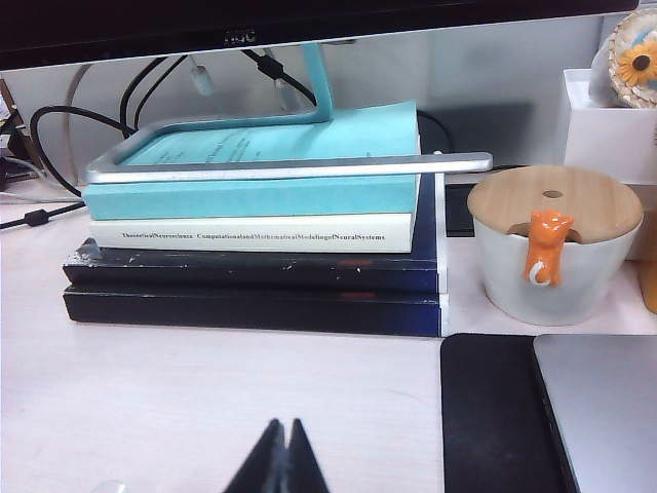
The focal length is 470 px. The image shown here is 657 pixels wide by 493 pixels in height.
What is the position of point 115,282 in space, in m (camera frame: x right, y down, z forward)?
(-0.169, 0.029, 0.362)

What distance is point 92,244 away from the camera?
0.381 m

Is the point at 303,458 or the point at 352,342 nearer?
the point at 303,458

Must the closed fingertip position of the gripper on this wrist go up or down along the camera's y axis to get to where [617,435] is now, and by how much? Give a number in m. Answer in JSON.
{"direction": "down", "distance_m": 0.053}

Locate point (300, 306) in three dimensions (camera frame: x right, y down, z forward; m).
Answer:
(-0.024, 0.044, 0.330)

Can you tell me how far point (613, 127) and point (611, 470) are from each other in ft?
0.734

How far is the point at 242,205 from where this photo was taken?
342 millimetres

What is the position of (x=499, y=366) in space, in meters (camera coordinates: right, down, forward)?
(0.102, 0.075, 0.291)

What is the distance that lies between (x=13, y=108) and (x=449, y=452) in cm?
71.9

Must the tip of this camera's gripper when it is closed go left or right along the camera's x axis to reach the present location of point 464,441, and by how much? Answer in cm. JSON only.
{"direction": "right", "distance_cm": 7.8}

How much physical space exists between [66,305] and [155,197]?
116 mm

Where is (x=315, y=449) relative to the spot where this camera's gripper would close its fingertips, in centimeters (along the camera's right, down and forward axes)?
(-0.1, 7.5, 16.2)

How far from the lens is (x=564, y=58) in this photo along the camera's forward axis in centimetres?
46.1

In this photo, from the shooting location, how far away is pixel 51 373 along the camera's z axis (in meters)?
0.329

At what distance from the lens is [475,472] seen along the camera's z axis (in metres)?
0.235

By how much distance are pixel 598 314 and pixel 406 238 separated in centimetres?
14.5

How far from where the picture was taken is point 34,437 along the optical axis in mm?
282

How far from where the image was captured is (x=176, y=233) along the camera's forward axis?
357 millimetres

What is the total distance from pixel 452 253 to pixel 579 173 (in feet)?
0.391

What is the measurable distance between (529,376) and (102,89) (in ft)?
1.766

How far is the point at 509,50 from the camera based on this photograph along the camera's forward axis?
0.467 m

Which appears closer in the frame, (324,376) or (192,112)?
(324,376)

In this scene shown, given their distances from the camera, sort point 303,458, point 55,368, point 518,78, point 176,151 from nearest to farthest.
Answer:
point 303,458 → point 55,368 → point 176,151 → point 518,78

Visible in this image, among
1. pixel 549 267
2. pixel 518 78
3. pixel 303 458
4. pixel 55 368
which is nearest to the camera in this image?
pixel 303 458

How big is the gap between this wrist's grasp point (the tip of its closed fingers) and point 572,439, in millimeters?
184

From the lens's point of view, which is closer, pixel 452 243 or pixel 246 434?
pixel 246 434

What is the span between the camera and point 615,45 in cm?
31.2
